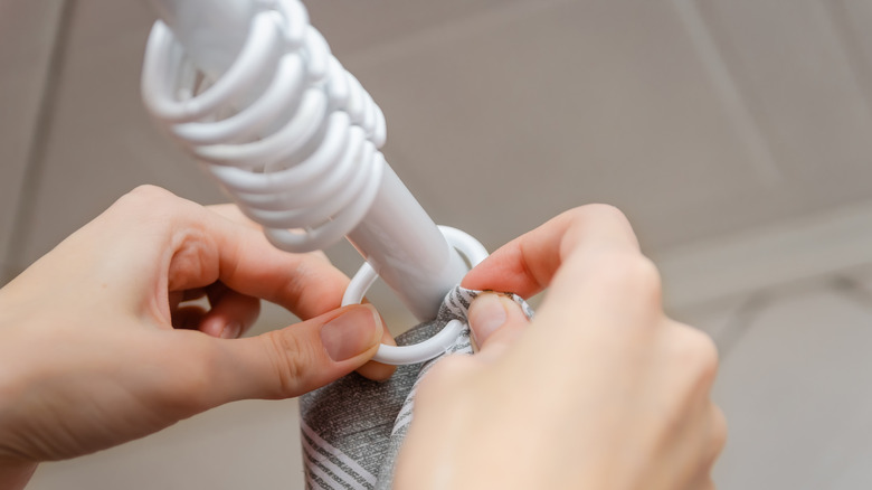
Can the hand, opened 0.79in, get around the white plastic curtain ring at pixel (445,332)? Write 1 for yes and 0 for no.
0
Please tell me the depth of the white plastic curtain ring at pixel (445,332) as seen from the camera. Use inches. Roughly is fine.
14
